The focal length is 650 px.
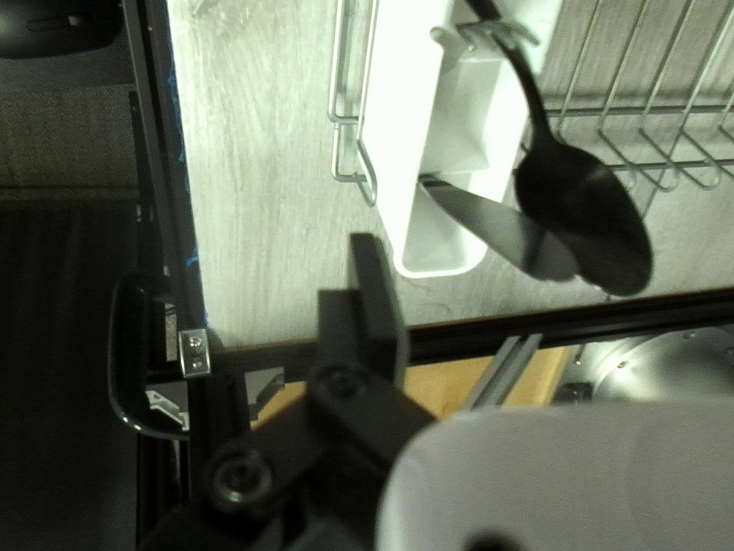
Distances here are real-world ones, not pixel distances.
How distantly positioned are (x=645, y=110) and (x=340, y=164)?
0.184m

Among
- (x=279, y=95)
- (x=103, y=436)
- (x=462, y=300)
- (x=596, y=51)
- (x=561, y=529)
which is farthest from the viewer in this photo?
(x=103, y=436)

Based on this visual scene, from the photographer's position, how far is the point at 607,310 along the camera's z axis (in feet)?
1.733

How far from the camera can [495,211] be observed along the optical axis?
25.6 centimetres

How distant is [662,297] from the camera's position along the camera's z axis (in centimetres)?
53.9

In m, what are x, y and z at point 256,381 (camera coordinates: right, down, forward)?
(-0.077, 0.073, 0.452)

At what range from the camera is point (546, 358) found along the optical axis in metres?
0.560

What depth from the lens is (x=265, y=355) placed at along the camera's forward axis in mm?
467

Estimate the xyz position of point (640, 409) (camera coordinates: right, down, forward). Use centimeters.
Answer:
(3.4, 1.7, 8.7)

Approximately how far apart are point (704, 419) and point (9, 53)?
0.547 metres

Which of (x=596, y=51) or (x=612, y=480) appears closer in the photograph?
(x=612, y=480)

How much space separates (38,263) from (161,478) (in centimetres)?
52.0

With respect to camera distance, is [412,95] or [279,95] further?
[279,95]

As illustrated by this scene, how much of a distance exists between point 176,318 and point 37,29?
0.253 m

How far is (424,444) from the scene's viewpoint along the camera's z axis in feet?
0.272

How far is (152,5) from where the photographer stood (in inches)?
11.77

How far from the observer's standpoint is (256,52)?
32.6 cm

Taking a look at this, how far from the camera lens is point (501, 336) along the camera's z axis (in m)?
0.500

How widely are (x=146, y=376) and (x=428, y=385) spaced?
0.229 meters

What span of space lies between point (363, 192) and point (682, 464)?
314mm

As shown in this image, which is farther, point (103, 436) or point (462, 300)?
point (103, 436)

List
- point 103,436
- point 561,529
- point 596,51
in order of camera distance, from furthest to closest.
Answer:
point 103,436 → point 596,51 → point 561,529

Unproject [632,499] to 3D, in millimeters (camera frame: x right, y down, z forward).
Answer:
(29, 25, 76)
